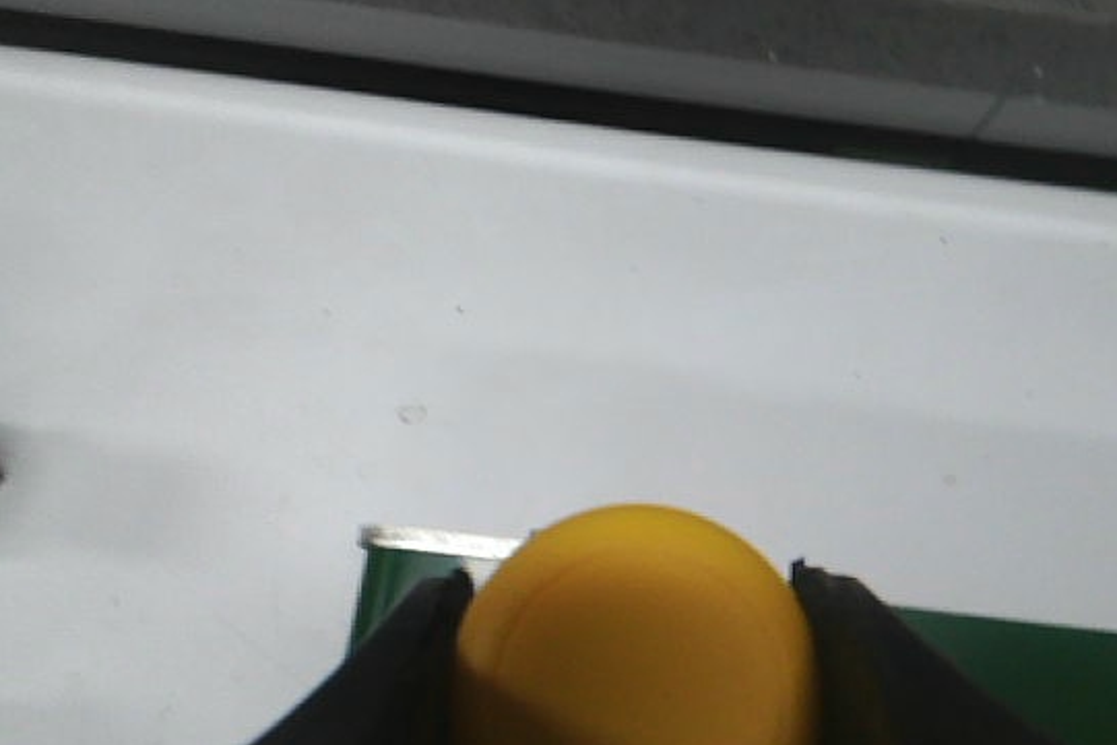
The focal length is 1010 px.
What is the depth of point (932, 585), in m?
0.324
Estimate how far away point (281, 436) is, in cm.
32.6
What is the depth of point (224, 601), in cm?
31.1
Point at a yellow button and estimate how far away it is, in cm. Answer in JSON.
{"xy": [636, 655], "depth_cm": 10.3}
